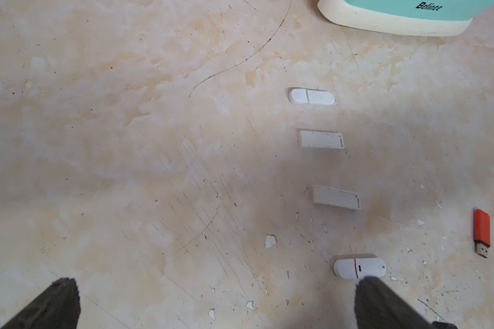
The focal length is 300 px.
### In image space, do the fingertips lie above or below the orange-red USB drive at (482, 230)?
Below.

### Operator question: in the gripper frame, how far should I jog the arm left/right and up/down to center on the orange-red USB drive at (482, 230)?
33.0 centimetres to the right and 18.0 centimetres down.

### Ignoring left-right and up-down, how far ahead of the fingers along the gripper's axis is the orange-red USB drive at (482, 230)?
20.8 centimetres.

